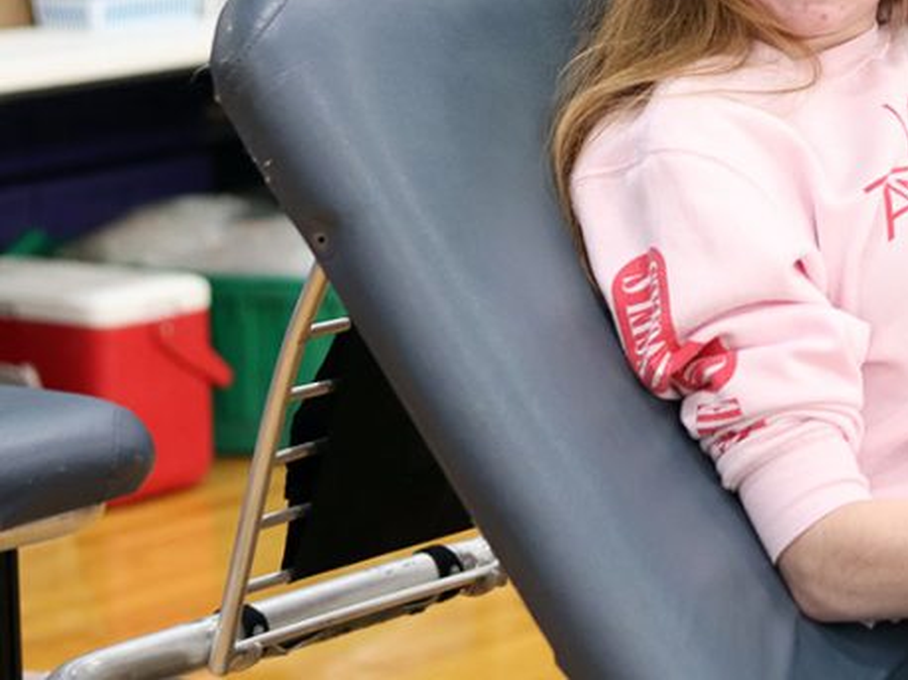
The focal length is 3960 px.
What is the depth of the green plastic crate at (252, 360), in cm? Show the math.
Edges: (247, 276), (247, 456)
Real size: about 21.2 cm
Apparent size = 456 - 276 = 180 px
Distance = focal length * real size / apparent size = 3960 * 21.2 / 180 = 466.4 cm
